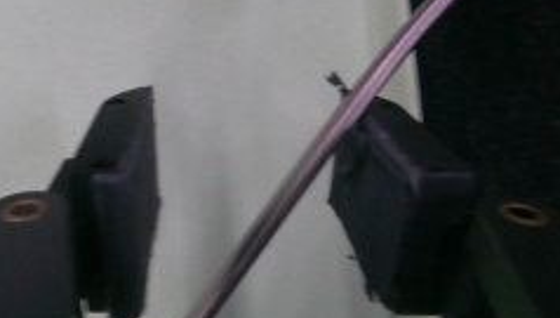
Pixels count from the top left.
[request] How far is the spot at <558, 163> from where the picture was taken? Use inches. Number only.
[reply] 7.9
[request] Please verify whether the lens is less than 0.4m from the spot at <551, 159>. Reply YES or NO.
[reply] YES
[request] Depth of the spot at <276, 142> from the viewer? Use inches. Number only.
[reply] 6.4
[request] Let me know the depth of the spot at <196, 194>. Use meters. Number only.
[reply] 0.154
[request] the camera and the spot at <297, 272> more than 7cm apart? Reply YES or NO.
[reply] YES
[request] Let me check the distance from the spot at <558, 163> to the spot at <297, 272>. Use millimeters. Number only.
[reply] 110
